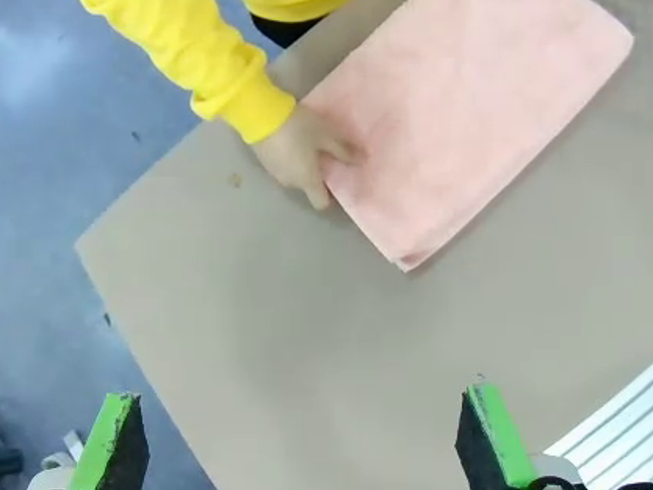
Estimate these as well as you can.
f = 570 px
Input: Please estimate how far the spot at pixel (562,376) lies from the spot at pixel (38,21). (in centimetres) Just the number.
Output: 227.1
Input: Tell me the distance between the spot at pixel (448,459) and the spot at pixel (285,119). (in centimetres) Just the number.
Output: 43.1
Input: Report the depth difference of the spot at pixel (97,25) with respect to the spot at pixel (448,459). (in centimetres) Just the number.
Output: 127.8
Input: Which is the far one, the spot at pixel (38,21) or the spot at pixel (562,376)?
Output: spot at pixel (38,21)
Input: What's the straight distance from the spot at pixel (97,25) over to the spot at pixel (500,351)? (in centimetres) Just the number.
Output: 190.4
